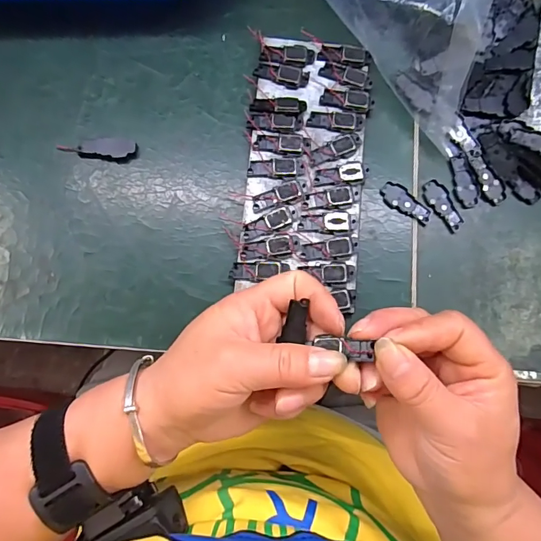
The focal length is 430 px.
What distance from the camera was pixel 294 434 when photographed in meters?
0.367

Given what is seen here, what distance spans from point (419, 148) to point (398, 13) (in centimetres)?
10.7

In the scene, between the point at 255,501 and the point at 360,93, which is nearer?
the point at 255,501

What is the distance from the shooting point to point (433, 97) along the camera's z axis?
1.025ft

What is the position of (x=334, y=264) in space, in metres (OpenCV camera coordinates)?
(0.043, -0.004, 0.283)

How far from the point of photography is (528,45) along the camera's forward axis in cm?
32.1

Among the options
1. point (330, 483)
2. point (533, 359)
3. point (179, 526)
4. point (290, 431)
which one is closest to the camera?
point (179, 526)

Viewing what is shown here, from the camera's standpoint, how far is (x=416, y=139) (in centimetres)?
31.2

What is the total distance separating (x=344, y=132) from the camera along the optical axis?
302mm

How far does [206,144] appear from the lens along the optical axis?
30.7 cm

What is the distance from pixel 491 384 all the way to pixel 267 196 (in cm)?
17.5

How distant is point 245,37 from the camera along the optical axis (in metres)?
0.325

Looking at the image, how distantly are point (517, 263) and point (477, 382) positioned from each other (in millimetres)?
121

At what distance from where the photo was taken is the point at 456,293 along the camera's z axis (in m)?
0.290

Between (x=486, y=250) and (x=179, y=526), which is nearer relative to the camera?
(x=179, y=526)

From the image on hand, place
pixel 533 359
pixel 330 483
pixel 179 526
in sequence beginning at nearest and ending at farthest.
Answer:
pixel 179 526 < pixel 533 359 < pixel 330 483

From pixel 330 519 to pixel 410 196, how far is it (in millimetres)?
221

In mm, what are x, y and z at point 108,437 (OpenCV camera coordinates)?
(-87, 89, 230)

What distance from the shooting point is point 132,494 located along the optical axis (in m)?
0.256

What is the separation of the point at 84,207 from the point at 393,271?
0.705ft

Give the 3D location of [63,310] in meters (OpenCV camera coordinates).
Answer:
(-0.134, 0.026, 0.279)

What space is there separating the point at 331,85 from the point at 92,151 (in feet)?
0.580
